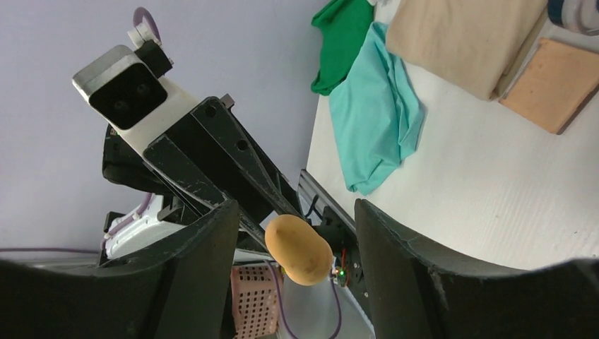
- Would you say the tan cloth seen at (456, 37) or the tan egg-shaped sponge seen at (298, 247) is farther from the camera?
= tan cloth
